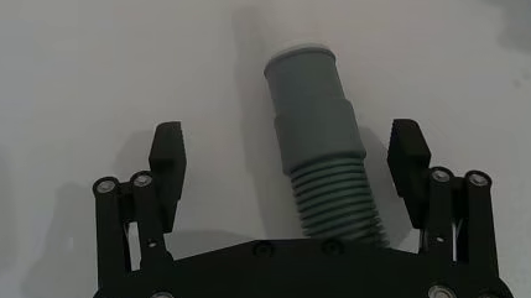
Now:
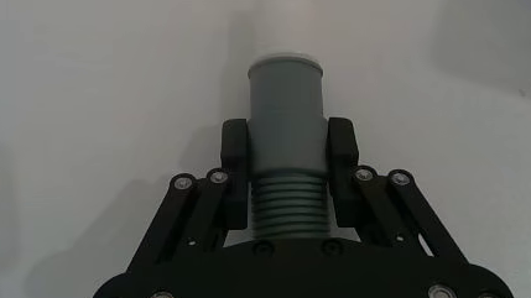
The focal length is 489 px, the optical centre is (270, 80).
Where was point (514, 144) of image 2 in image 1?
[508, 132]
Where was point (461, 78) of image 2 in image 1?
[456, 69]
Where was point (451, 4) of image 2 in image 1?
out of view
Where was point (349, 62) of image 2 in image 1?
[348, 53]
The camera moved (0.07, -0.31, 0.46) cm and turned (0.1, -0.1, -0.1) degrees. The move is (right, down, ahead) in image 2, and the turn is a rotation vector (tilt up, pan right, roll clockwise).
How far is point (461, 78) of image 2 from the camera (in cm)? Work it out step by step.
In image 1: (456, 69)
Lens distortion: small
Without the rotation = (456, 69) rotated by (-0.1, 0.1, 0.1) degrees = (457, 70)
Shift in y = 70 - 78 = -8 px, too small to triangulate
Estimated depth ≈ 18.4 cm
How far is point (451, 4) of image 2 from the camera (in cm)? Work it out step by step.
In image 1: out of view, so can't triangulate
Estimated depth ≈ 19.7 cm
